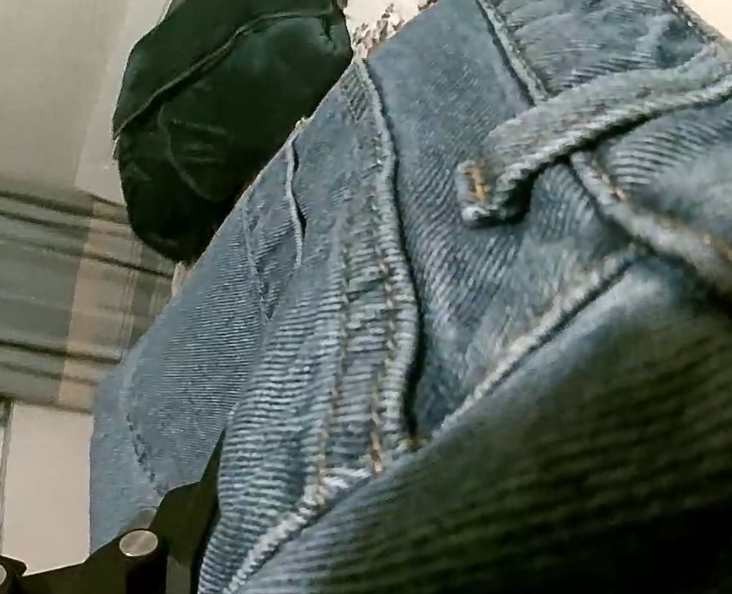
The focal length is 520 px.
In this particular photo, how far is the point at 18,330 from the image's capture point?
139.3cm

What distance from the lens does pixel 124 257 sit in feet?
5.903

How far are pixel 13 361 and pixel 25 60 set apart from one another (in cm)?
102.5

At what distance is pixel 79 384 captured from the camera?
143.9cm

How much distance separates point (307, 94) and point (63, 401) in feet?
3.871

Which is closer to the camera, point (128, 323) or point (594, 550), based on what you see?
point (594, 550)

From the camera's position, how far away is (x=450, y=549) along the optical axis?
0.172 ft

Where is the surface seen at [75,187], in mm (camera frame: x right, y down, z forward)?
(-1160, -450, 1807)

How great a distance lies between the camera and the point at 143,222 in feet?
4.025

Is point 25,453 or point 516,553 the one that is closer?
point 516,553

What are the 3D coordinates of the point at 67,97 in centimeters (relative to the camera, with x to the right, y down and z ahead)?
(-104.8, -72.1, 151.4)

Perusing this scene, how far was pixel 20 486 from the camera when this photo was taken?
1.285 meters

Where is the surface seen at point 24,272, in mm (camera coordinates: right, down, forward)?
(-1214, -96, 1554)

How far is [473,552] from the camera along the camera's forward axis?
0.168 feet

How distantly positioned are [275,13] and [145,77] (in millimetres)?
409

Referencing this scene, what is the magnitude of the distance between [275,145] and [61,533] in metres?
1.310

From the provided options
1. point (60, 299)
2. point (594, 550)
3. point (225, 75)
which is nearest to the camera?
point (594, 550)

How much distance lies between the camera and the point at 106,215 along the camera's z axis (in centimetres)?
185.9

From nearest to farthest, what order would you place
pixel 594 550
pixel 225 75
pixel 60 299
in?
pixel 594 550, pixel 225 75, pixel 60 299

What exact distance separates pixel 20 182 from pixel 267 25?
141.3cm

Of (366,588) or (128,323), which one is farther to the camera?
(128,323)

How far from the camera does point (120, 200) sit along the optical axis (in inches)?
73.07

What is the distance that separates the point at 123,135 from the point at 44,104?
2.287 feet
